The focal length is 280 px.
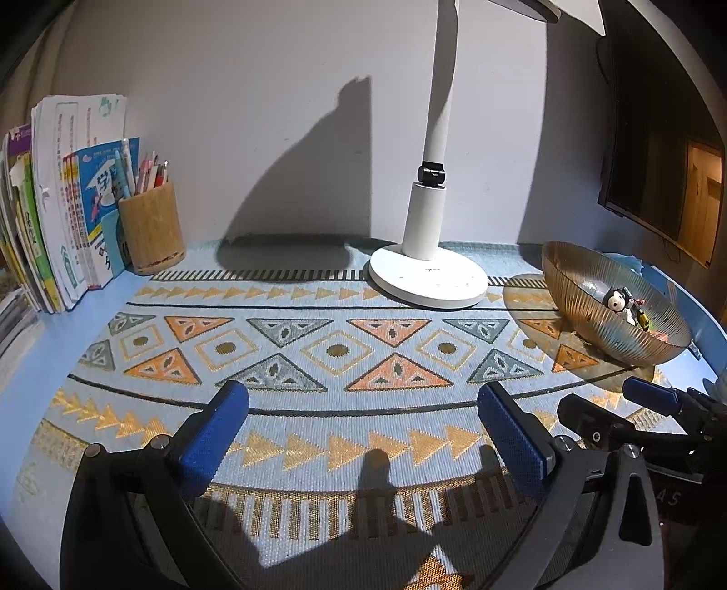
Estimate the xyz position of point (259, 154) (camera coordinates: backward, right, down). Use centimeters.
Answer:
(-34.6, -14.6, -21.6)

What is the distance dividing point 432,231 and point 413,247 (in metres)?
0.03

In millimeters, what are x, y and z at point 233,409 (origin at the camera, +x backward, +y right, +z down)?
(-94, -49, 41)

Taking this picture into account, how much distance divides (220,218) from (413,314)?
33.0 centimetres

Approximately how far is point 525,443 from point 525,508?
0.11 m

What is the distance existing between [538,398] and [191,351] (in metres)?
0.30

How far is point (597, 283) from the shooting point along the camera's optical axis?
351 millimetres

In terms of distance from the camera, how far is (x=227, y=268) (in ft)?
1.14

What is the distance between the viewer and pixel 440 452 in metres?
0.16

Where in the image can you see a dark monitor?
(659, 173)

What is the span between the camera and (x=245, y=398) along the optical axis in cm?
10.6

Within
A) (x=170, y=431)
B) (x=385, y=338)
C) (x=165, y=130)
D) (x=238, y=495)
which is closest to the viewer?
(x=238, y=495)

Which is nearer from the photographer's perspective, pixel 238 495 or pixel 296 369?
pixel 238 495

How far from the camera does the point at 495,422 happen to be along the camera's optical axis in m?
0.09

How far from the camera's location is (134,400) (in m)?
0.16

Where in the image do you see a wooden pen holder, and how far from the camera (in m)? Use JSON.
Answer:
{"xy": [152, 234], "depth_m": 0.302}

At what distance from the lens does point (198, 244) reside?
0.40 meters

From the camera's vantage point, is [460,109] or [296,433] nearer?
[296,433]

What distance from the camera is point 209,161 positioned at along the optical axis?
34.0cm

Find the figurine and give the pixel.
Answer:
(616,300)
